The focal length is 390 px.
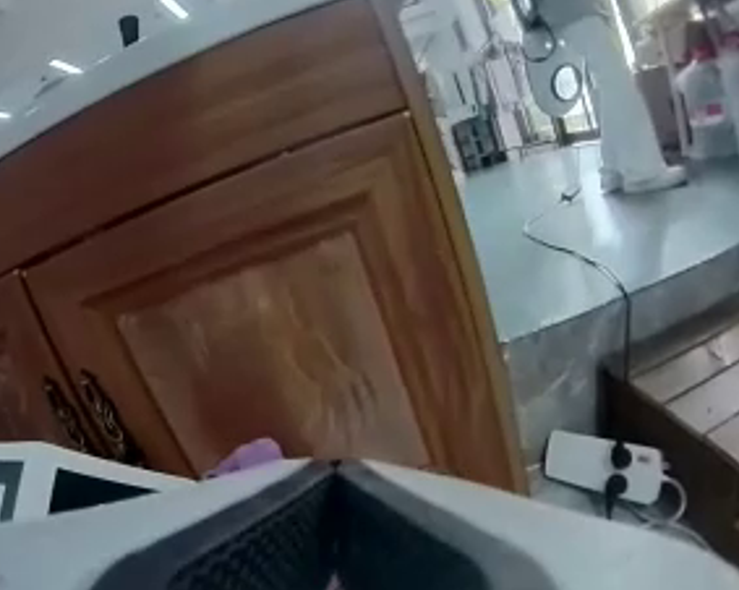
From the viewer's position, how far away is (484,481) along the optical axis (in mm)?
274

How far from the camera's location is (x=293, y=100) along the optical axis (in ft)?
0.667

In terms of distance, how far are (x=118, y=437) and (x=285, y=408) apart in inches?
4.99

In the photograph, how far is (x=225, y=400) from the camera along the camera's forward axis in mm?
255

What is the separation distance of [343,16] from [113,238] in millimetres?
193

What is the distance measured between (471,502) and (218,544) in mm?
56

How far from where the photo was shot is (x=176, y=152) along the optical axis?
0.673ft

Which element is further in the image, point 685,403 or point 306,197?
point 685,403

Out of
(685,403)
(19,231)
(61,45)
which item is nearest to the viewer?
(19,231)

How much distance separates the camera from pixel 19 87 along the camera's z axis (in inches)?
169.01

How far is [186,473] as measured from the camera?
266 mm

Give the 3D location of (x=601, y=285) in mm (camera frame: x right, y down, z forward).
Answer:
(484, -14, 766)

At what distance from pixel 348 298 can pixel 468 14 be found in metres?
5.957

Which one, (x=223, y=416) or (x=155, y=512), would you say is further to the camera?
(x=223, y=416)

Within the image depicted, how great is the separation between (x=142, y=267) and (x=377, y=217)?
5.80 inches

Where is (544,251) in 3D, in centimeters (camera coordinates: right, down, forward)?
(51.9, -12.2, 111.9)

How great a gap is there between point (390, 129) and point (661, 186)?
5.480 ft

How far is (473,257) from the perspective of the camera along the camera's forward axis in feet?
0.764

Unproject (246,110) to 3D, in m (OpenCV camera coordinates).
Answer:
(-0.069, -0.104, 0.203)

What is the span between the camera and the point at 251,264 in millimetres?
230

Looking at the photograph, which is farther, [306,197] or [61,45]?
[61,45]

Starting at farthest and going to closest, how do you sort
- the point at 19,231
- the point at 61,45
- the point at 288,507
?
1. the point at 61,45
2. the point at 19,231
3. the point at 288,507

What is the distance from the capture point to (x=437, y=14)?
4.920 m
